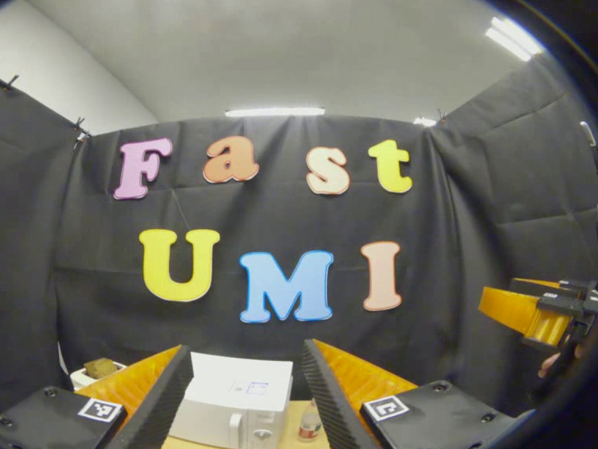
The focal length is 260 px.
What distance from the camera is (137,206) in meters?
0.961

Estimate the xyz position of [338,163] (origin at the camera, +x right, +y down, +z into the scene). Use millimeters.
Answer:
(189, -317, 1116)

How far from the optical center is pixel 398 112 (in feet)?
9.185

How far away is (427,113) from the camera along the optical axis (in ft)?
8.854

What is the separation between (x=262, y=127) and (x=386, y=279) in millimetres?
971

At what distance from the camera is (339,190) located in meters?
1.085

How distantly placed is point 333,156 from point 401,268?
63.8 cm

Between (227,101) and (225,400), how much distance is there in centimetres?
334.0

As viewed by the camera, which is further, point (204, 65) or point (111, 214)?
point (204, 65)

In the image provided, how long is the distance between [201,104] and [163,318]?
3037 millimetres

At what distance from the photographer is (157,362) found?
102 mm

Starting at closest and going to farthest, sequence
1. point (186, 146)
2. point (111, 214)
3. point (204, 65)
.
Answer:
point (111, 214)
point (186, 146)
point (204, 65)

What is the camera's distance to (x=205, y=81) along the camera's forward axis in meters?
2.323

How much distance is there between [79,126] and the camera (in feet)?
3.471

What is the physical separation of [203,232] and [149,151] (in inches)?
23.02

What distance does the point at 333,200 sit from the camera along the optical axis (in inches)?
42.30

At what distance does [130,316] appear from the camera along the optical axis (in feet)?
2.681

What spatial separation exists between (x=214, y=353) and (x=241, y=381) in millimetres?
376

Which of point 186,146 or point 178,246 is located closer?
point 178,246

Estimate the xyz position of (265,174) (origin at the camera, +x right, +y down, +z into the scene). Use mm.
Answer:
(-139, -251, 1071)

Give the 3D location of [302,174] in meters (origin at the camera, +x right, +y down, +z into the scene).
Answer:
(0.019, -0.246, 1.084)

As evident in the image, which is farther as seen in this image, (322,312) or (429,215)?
(429,215)

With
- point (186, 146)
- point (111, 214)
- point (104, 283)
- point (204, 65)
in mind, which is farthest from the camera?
point (204, 65)
